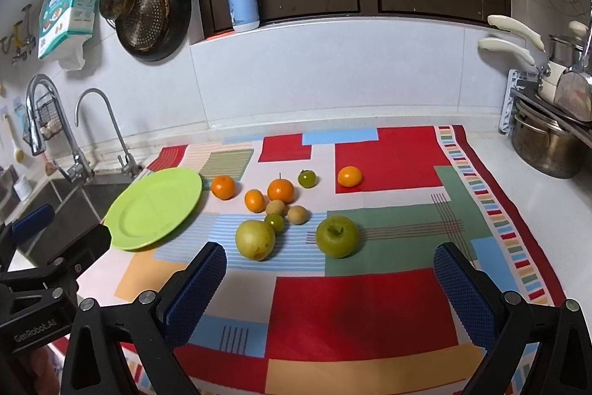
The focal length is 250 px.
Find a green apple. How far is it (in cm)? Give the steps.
Location: (338, 237)
Edge pixels: (315, 237), (359, 237)
Apparent size = 359 − 315 = 44 px
Real size ≈ 4.9 cm
Distance from the camera = focal length × real size ÷ apparent size = 250 × 4.9 ÷ 44 = 27.8 cm
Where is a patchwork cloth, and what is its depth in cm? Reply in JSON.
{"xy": [368, 300], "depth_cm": 23.5}
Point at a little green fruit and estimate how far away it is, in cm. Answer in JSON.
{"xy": [274, 222], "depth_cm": 31.3}
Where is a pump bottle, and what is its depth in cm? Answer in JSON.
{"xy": [243, 2], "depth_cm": 40.1}
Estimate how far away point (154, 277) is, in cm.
25.4
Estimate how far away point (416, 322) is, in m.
0.206
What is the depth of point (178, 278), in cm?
7.4
